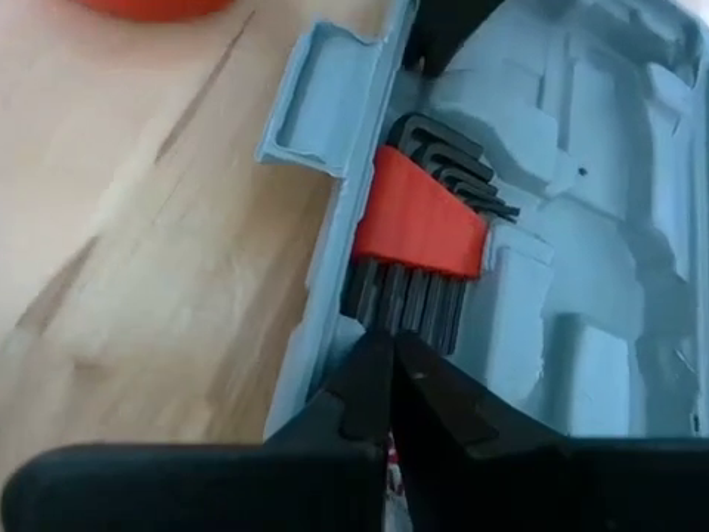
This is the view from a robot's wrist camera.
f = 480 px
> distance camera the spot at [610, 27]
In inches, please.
7 in.
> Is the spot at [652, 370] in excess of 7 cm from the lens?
Yes.
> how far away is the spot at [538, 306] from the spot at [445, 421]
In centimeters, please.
8 cm.
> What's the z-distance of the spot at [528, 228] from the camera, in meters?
0.15 m.
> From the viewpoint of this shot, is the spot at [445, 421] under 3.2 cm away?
No.
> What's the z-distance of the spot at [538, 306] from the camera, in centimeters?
13 cm.
